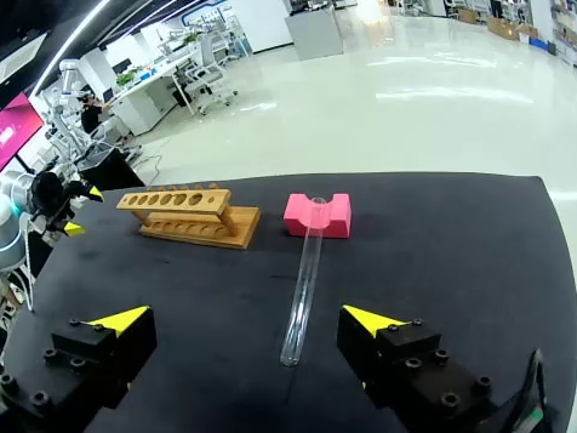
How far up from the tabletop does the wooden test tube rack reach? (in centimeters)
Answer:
about 8.3 cm
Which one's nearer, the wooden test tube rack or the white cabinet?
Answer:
the wooden test tube rack
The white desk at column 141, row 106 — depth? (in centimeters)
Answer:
about 340.9 cm
